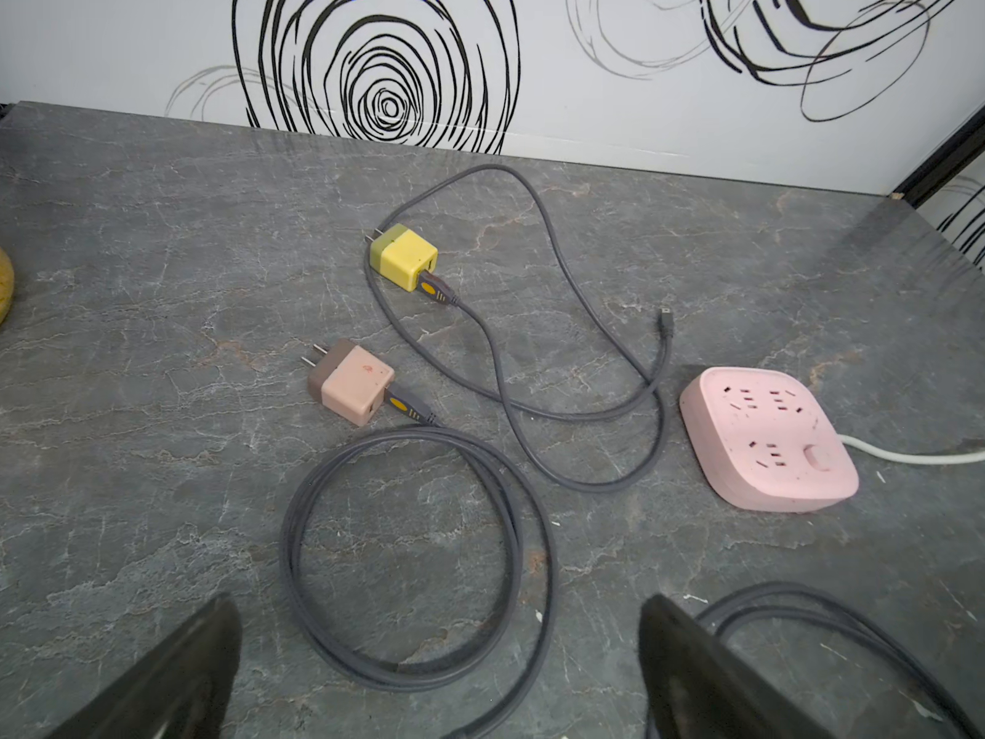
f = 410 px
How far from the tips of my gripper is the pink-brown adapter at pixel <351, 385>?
About 190 millimetres
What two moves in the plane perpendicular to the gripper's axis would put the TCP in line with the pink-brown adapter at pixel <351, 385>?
59 millimetres to the left; 40 millimetres down
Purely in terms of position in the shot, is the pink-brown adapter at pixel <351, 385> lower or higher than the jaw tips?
Higher
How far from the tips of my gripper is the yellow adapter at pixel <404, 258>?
About 286 millimetres
